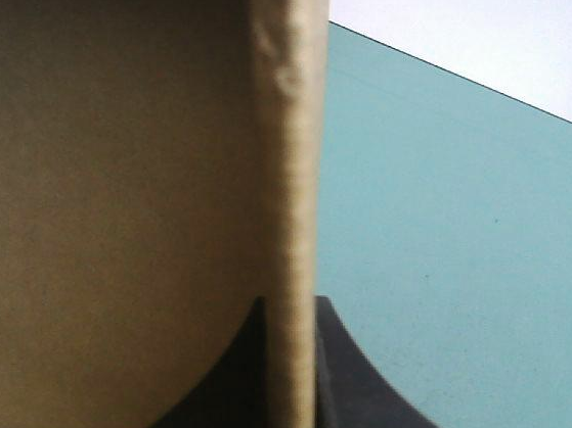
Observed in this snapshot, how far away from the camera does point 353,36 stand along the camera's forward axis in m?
0.496

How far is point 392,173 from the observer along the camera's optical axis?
44.5cm

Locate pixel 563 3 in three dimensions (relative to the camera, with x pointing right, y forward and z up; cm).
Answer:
(26.4, 48.1, 20.1)

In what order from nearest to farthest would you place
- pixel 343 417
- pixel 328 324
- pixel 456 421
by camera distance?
pixel 343 417, pixel 328 324, pixel 456 421

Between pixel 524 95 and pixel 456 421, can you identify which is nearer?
pixel 456 421

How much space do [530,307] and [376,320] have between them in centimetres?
13.3

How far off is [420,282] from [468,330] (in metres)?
0.051

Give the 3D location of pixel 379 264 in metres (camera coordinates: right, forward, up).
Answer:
(0.075, 0.411, -0.041)

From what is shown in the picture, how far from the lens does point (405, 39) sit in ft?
1.672

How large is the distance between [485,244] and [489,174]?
0.230ft

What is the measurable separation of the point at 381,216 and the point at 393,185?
3.2 cm

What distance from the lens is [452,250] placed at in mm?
426

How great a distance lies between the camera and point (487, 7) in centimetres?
49.0

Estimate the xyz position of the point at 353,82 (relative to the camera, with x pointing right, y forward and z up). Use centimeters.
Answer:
(6.4, 47.5, 12.5)

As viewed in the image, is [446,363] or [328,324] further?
[446,363]

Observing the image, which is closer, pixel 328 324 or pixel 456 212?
pixel 328 324

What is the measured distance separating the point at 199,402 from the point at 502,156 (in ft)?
1.496

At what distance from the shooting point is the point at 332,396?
0.259 ft

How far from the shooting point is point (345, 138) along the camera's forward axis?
0.450 m

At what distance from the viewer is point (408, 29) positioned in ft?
1.664

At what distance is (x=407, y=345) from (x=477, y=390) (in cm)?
6.0

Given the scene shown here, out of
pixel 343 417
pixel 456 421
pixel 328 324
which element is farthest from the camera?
pixel 456 421

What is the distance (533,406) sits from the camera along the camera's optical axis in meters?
0.389
